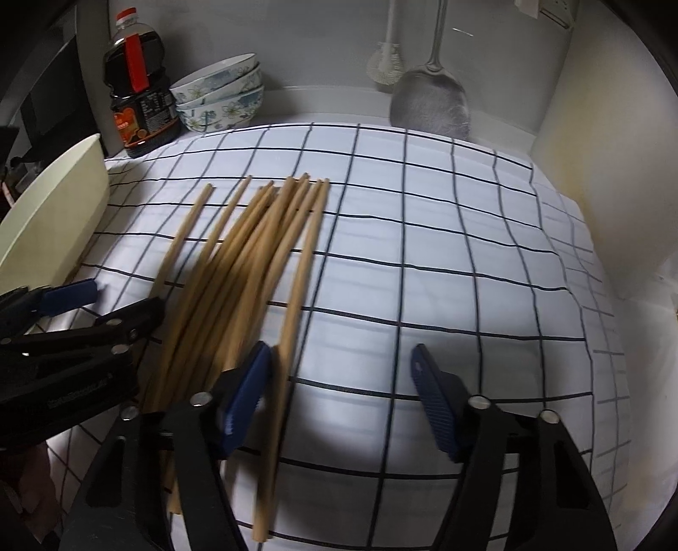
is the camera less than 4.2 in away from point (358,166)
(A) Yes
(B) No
(B)
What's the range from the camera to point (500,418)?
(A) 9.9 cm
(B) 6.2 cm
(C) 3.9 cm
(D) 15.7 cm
(B)
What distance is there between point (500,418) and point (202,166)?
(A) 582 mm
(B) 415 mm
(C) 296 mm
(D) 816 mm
(C)
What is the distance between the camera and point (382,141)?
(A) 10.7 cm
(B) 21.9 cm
(B)
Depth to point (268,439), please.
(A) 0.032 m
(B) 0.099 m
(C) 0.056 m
(B)
